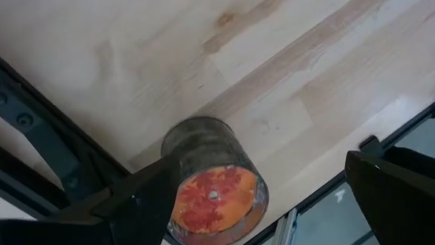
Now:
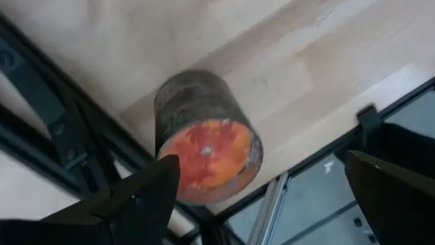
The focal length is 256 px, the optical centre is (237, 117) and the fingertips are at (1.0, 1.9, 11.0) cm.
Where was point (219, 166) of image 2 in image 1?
[227, 209]
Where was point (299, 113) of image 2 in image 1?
[302, 149]
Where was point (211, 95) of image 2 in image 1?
[215, 141]
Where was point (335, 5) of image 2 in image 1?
[325, 49]
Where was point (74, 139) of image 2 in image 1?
[87, 190]
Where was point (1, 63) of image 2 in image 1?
[23, 124]
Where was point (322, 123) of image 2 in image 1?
[326, 156]
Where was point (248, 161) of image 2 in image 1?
[255, 202]
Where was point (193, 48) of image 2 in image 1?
[196, 96]
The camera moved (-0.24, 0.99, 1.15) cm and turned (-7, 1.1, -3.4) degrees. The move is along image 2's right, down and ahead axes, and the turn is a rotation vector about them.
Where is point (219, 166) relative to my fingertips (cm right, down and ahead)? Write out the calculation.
In image 1: (227, 209)
Lens distortion: small
Without the rotation = (227, 209) rotated by (7, -1.1, 3.4) degrees = (218, 174)
Disparity in y = 174 - 166 = 8 px, too small to triangulate
Estimated depth: about 18.6 cm
Right of the camera = (x - centre x) * depth / focal length = (219 - 237) * 18.6 / 256 = -1.3 cm
Down from the camera = (y - centre y) * depth / focal length = (166 - 117) * 18.6 / 256 = 3.6 cm
From the fingertips = (right, down, depth) - fingertips = (-1.3, 3.6, 18.6) - (1.0, 1.9, 11.0) = (-2.3, 1.7, 7.6) cm
Would closing now pinch that exact spot? no
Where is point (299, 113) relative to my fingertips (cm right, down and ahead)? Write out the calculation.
In image 1: (302, 149)
Lens distortion: small
Without the rotation = (302, 149) rotated by (7, -1.1, 3.4) degrees = (295, 121)
Disparity in y = 121 - 113 = 8 px, too small to triangulate
Estimated depth: about 30.4 cm
Right of the camera = (x - centre x) * depth / focal length = (299 - 237) * 30.4 / 256 = 7.4 cm
Down from the camera = (y - centre y) * depth / focal length = (113 - 117) * 30.4 / 256 = -0.5 cm
From the fingertips = (right, down, depth) - fingertips = (7.4, -0.5, 30.4) - (1.0, 1.9, 11.0) = (6.4, -2.4, 19.4) cm
Would closing now pinch that exact spot? no
